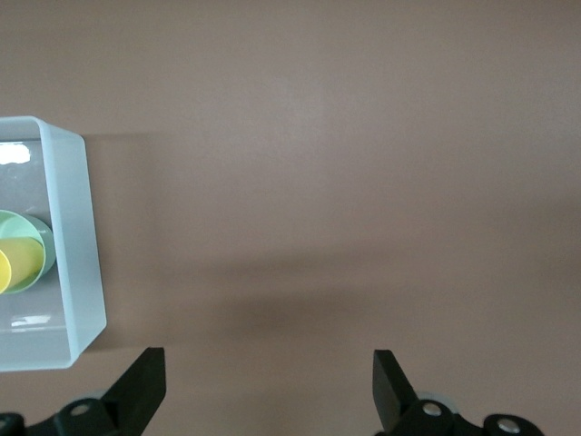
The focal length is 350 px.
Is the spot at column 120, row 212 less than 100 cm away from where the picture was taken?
yes
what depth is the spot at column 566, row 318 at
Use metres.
0.57 m
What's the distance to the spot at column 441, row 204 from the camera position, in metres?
0.54 m
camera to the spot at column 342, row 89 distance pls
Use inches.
20 in
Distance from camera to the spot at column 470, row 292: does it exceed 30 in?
no
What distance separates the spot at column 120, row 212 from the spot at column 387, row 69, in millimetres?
456 mm
